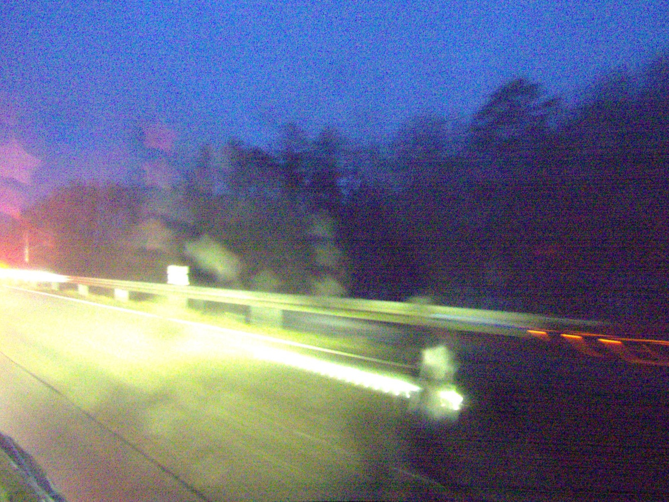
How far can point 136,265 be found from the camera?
55.1 m

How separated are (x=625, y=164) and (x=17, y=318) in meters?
35.6

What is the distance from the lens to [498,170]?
116 feet

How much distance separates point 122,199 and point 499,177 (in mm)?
68935

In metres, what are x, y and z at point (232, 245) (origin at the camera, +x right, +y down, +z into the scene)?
(-15.49, -0.78, 64.35)

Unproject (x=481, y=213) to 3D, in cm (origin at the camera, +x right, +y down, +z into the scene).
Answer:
(1441, -354, 4015)

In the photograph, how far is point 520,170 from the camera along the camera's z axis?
33666 millimetres

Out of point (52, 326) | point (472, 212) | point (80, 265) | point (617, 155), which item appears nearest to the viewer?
point (52, 326)

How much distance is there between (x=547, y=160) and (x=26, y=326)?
34.5 m

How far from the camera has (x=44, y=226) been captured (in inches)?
3117

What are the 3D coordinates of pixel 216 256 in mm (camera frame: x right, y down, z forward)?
(-18188, 820, 65383)

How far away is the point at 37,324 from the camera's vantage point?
31.6 feet

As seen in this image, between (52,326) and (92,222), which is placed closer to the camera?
(52,326)

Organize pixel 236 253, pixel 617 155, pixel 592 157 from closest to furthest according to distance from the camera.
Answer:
1. pixel 617 155
2. pixel 592 157
3. pixel 236 253

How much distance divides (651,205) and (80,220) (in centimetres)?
7884

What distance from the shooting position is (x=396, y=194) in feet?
135

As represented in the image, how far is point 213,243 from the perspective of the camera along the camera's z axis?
65.6 metres

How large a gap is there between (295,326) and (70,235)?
61881 millimetres

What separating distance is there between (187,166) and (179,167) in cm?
225

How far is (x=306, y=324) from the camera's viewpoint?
30.3 metres

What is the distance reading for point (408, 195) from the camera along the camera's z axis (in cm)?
3644

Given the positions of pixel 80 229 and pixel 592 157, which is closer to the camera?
pixel 592 157

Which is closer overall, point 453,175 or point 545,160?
point 545,160
